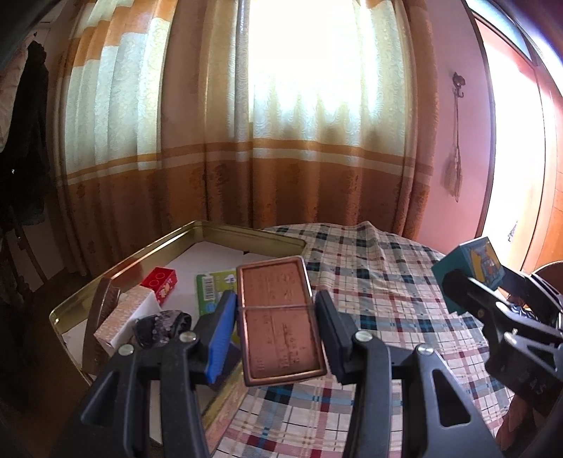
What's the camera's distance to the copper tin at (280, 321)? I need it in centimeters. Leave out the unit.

11

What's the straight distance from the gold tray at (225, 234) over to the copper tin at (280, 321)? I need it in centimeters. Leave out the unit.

26

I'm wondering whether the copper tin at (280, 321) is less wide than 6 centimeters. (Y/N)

Y.

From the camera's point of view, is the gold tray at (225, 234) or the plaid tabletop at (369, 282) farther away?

gold tray

